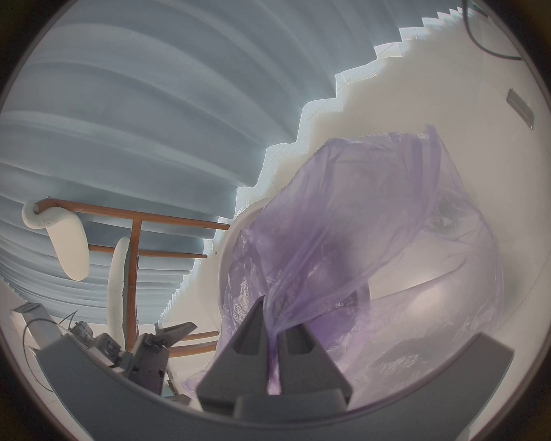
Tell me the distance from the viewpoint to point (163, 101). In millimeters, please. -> approx. 242 millimeters
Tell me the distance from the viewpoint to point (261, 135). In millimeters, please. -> approx. 442 millimeters
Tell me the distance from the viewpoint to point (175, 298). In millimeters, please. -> approx. 1161 millimeters
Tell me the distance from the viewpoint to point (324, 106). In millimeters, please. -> approx. 389 millimeters
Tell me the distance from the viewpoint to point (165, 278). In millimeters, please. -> approx. 824 millimeters
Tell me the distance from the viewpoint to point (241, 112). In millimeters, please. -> approx. 336 millimeters
